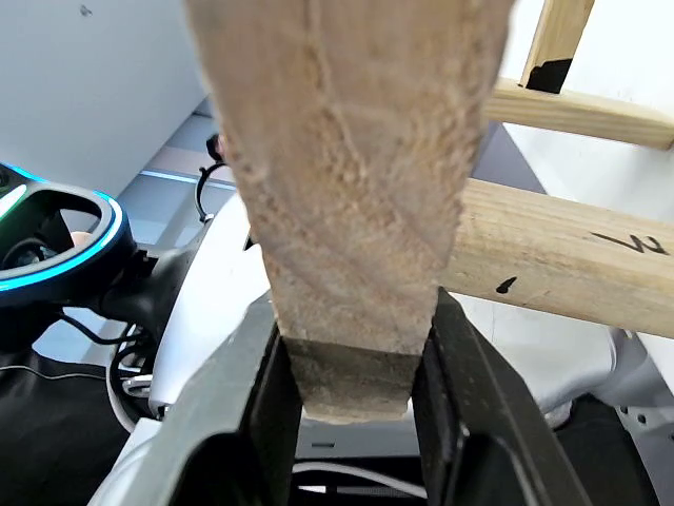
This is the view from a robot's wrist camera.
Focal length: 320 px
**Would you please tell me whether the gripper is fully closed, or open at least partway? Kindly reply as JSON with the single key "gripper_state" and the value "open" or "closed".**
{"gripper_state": "open"}

**Along the viewing direction, how far away is the crossbar seen at <558, 265>, in metres?**
roughly 0.102 meters

**Estimate the distance that separates the crossbar seen at <558, 265> and the board seen at <348, 190>. (in metres)**
roughly 0.085 meters

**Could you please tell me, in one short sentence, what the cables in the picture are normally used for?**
Cables are normally used to carry power or data between devices.

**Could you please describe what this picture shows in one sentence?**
A close-up view from a gripper shows a piece of wood between its dark jaws, with more wooden pieces on the right and white and black equipment with a glowing blue ring on the left.

